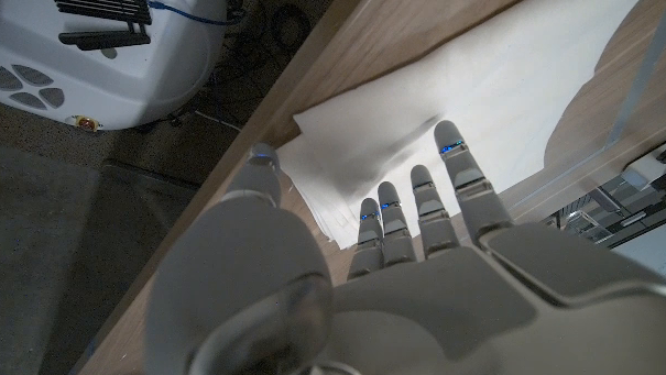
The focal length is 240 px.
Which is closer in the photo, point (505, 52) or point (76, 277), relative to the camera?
point (505, 52)

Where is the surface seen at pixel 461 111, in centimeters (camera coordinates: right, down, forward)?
(9.5, -5.1, 18.4)

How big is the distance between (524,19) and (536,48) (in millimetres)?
30

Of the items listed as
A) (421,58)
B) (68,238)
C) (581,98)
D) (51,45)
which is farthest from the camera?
(68,238)

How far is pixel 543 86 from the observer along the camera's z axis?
19.7 centimetres

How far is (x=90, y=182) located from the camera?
3.263 ft

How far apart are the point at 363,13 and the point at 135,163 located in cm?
130.3

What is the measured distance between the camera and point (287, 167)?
16.9cm

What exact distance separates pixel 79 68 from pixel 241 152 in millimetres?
648

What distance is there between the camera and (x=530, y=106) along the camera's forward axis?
8.29 inches

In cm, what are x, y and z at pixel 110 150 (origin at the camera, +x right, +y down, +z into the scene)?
(-91.5, -13.9, 100.9)

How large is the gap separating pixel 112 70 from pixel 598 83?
0.85 metres

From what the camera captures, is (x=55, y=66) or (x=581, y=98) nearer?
(x=581, y=98)

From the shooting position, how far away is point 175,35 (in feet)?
1.83

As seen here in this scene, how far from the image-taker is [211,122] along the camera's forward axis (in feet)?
3.52

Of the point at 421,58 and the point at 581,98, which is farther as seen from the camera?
the point at 581,98

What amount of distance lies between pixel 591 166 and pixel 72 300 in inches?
55.21

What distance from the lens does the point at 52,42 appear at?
497mm

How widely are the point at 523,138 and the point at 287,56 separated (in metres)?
0.91

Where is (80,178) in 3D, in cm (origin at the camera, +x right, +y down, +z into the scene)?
(-101.1, -3.0, 97.8)

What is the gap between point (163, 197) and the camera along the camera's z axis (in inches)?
45.36

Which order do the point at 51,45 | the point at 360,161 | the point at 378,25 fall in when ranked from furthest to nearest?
the point at 51,45
the point at 360,161
the point at 378,25

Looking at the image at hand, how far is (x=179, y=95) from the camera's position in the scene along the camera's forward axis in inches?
24.88
